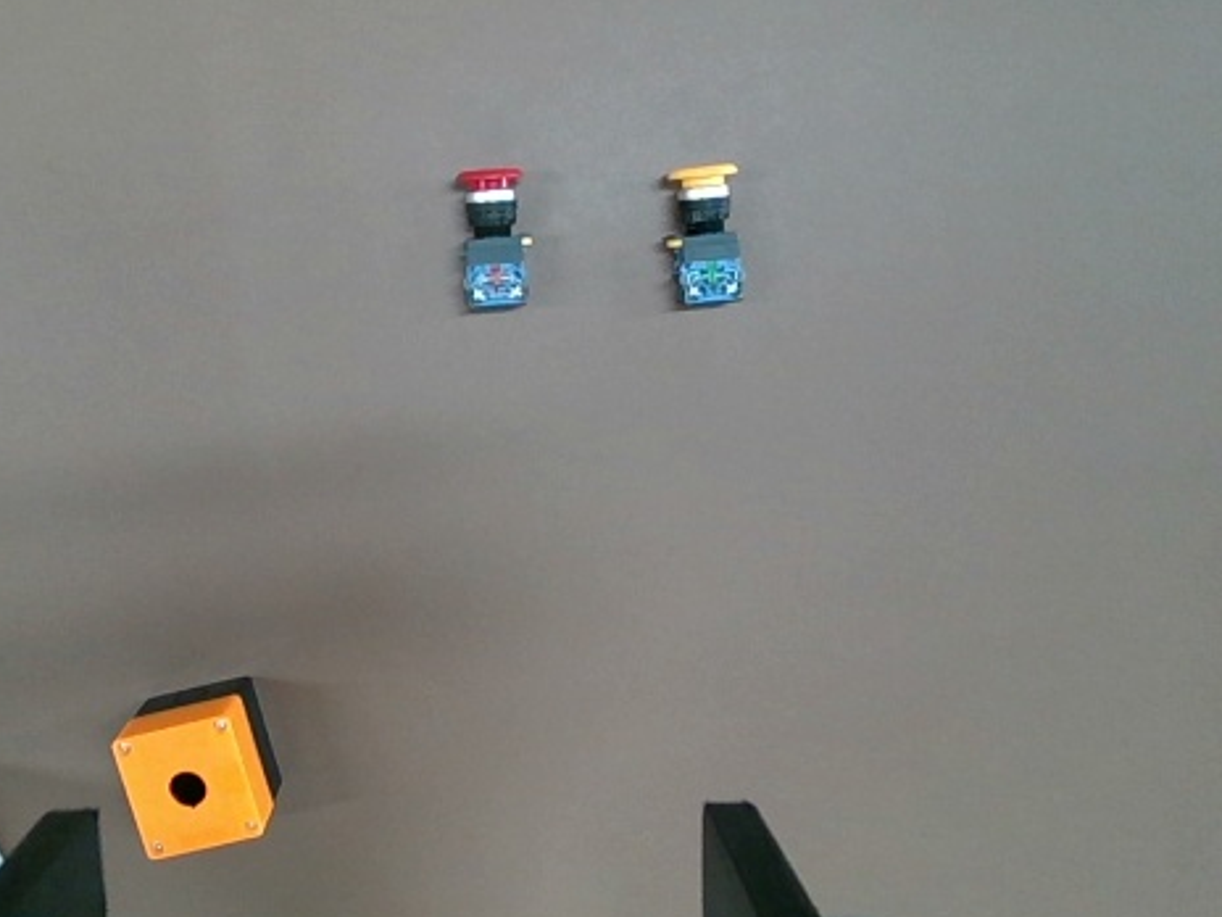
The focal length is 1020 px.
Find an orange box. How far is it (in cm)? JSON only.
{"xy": [196, 762], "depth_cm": 58.9}
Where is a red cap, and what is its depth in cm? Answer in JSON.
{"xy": [491, 177], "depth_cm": 56.9}
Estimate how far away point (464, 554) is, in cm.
63.1
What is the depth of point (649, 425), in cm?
61.7
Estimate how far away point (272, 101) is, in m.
0.59
